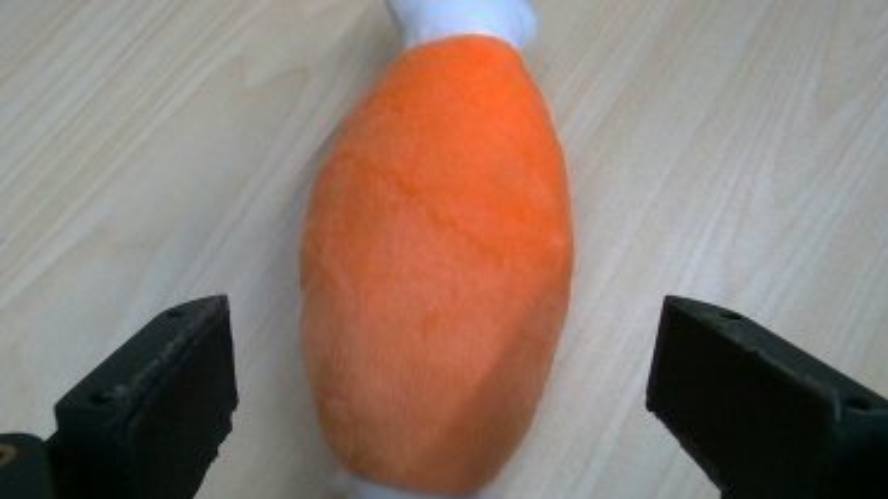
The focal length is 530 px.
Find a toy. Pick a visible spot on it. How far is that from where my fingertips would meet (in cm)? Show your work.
Where the fingertips would meet: at (441, 325), depth ≈ 11.4 cm
Toy: at (439, 260), depth ≈ 12.6 cm
Ahead = object depth − fingertip depth = 12.6 − 11.4 = 1.2 cm
Right of the fingertips ≈ 0.0 cm
Down from the fingertips ≈ -1.5 cm
Distance = √(ahead² + right² + down²) = √(1.2² + 0.0² + (-1.5)²) = 1.9 cm
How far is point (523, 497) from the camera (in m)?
0.16
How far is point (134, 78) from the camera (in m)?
0.19
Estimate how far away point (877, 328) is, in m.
0.18
